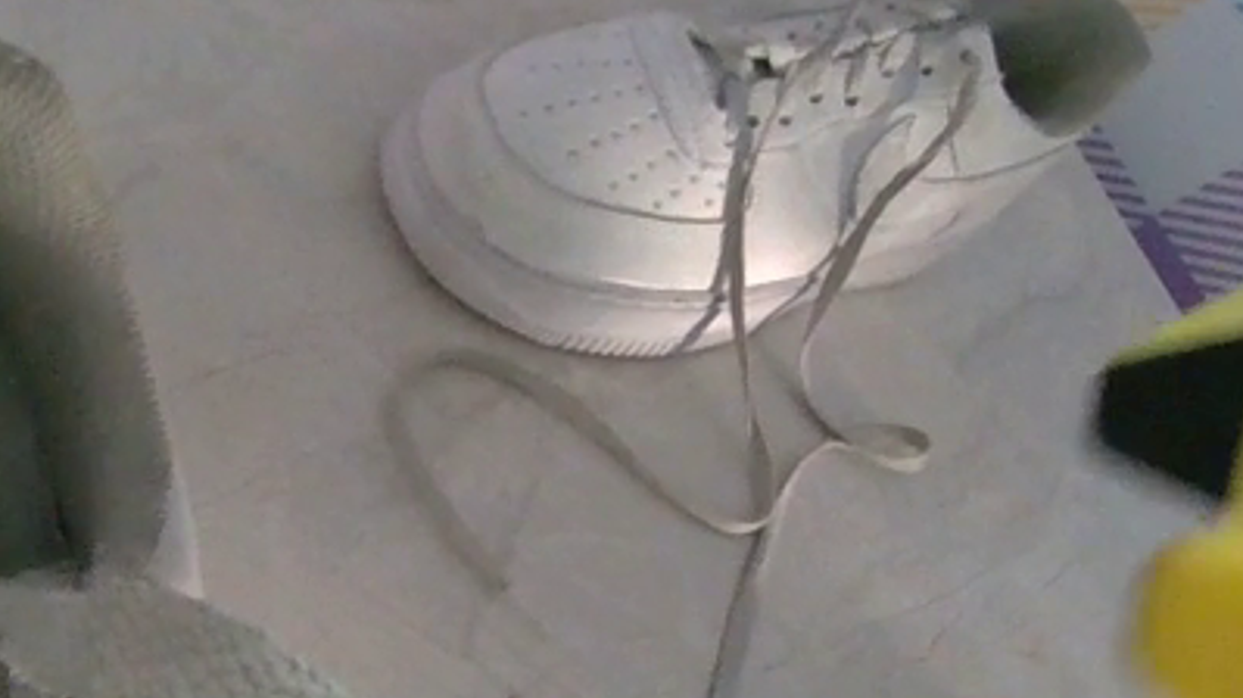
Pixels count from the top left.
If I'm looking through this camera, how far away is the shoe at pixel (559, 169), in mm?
347 mm
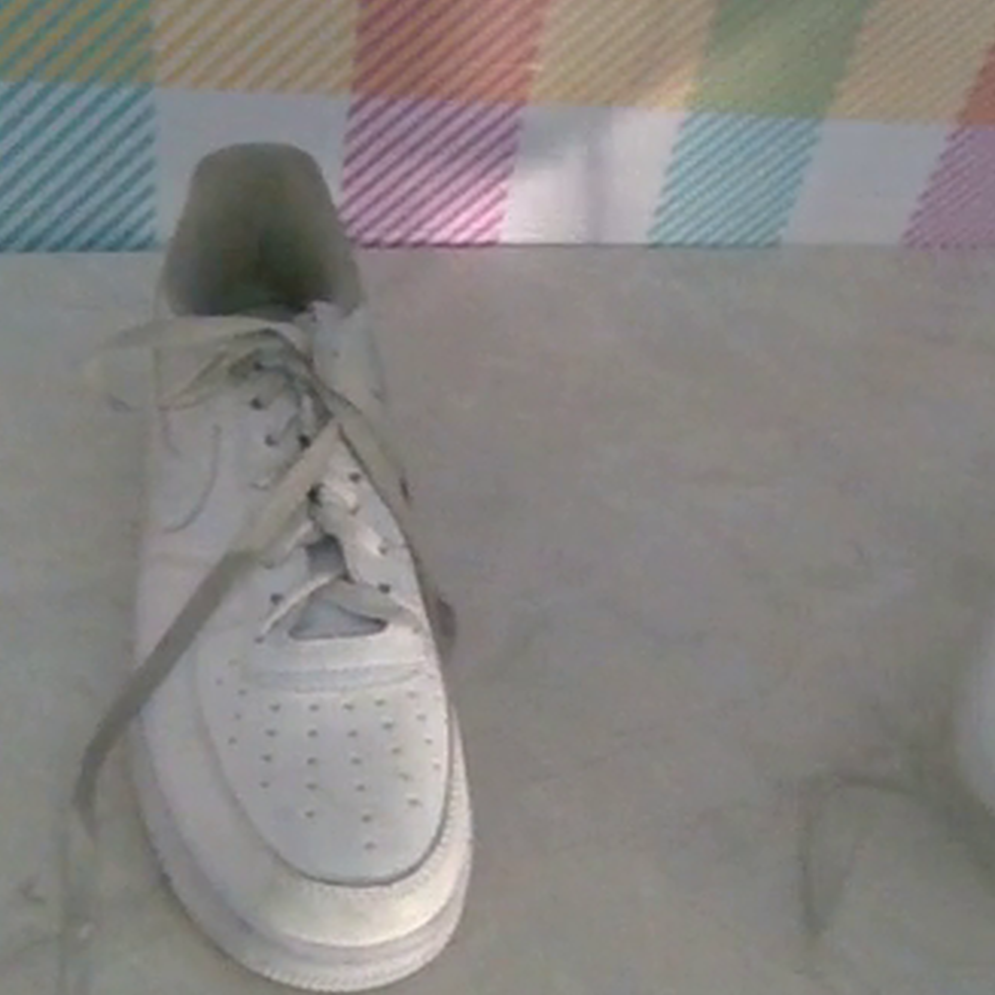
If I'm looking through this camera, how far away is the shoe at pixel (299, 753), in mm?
332 mm
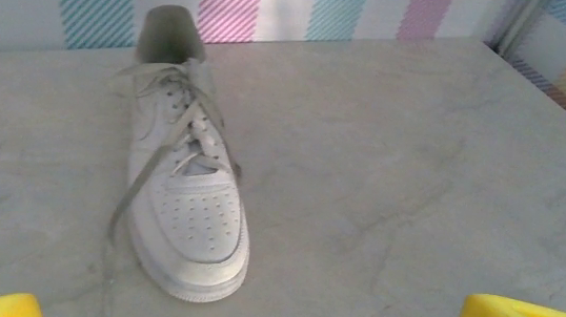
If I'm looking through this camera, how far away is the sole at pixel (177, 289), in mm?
318 mm
